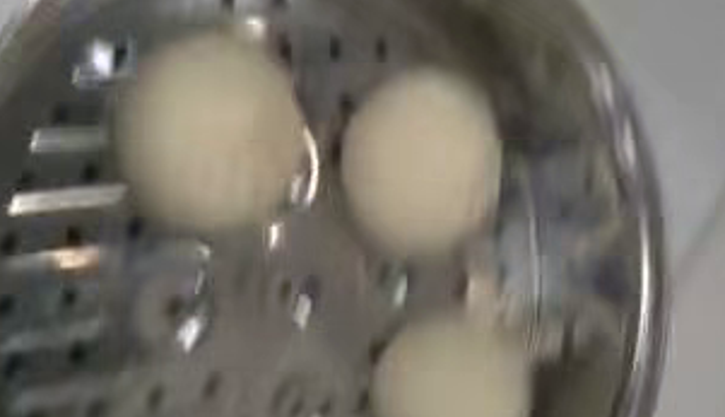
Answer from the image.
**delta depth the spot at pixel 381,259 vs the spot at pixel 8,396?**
approximately 84 millimetres

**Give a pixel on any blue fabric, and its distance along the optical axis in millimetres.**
No blue fabric in view, so I can't say.

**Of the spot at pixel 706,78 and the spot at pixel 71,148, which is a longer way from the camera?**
the spot at pixel 706,78

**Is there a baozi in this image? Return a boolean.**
true

